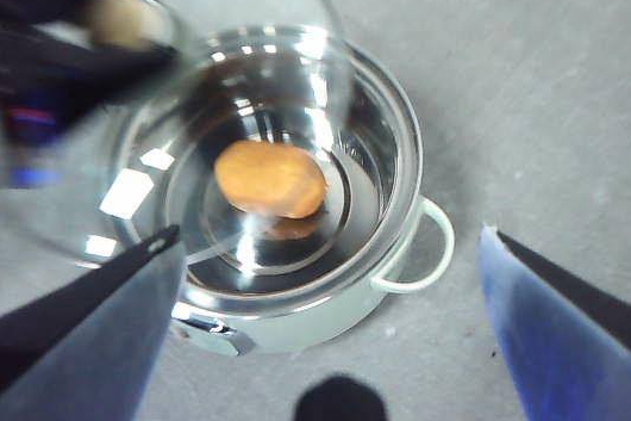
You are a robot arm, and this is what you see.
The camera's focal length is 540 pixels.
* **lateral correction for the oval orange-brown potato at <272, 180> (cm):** left 5
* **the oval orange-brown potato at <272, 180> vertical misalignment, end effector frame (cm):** down 11
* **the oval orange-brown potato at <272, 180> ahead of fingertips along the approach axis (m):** 0.26
